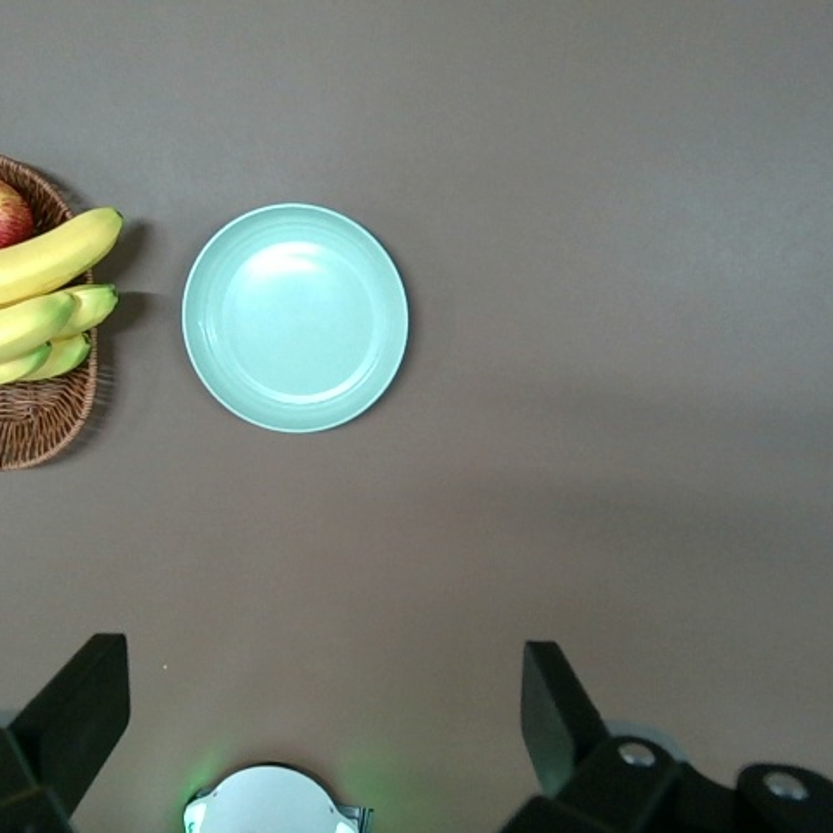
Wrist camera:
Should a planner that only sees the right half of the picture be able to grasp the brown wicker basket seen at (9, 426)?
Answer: No
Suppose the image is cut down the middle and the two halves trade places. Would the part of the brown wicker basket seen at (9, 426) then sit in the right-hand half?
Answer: Yes
